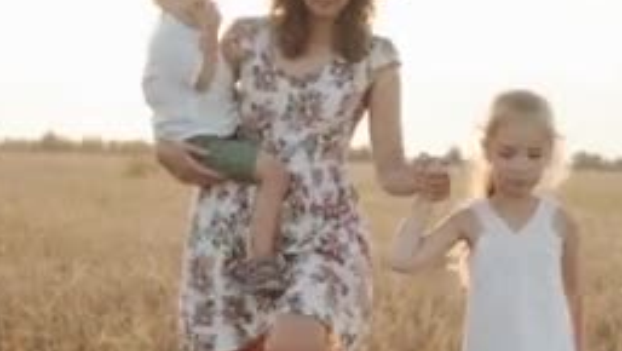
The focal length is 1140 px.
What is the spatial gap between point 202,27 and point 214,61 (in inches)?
4.5

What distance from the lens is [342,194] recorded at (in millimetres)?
3780

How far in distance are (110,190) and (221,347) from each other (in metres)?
18.0

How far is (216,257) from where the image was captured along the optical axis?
12.5ft

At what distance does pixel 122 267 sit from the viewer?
837 centimetres

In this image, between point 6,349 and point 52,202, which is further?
point 52,202

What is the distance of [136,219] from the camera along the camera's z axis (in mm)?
13799

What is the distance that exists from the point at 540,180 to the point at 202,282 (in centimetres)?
119

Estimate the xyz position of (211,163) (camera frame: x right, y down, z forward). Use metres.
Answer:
(-0.32, -0.04, 3.71)

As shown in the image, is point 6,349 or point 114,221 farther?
point 114,221

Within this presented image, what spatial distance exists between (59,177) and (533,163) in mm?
22974

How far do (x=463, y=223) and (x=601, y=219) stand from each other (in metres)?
15.6

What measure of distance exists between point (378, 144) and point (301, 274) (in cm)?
53

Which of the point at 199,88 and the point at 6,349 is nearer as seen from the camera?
the point at 199,88

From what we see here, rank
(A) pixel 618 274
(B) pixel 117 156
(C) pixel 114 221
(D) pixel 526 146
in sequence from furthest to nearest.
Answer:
(B) pixel 117 156, (C) pixel 114 221, (A) pixel 618 274, (D) pixel 526 146

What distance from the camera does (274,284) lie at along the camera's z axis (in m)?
3.69

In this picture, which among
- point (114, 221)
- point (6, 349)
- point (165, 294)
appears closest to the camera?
point (6, 349)

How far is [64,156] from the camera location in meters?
46.8

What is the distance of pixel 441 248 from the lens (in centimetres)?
351

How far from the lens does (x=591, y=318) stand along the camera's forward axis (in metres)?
6.84

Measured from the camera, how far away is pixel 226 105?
378cm

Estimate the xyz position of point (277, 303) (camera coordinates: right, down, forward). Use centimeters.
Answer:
(-11, 43, 376)

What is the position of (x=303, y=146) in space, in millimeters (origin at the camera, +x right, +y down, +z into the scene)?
(-22, -94, 3730)
